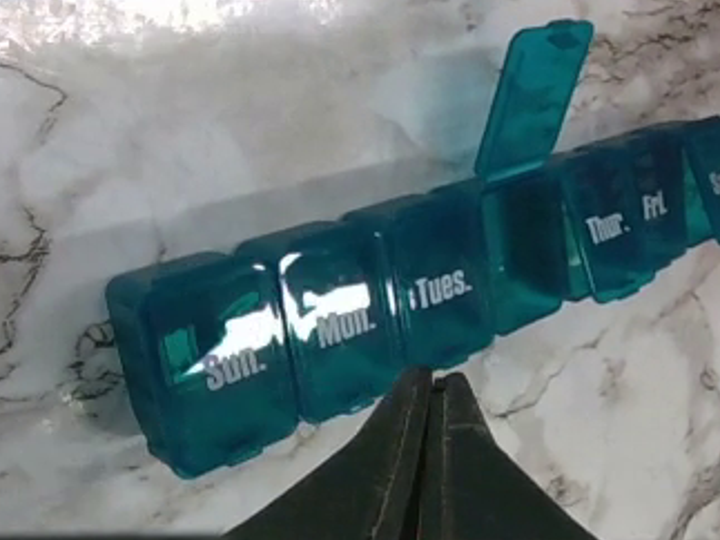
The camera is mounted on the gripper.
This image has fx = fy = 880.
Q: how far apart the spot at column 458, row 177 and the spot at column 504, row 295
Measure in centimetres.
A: 3.7
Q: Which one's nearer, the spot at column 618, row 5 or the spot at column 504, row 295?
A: spot at column 504, row 295
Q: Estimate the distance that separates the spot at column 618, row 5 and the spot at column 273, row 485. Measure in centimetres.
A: 17.8
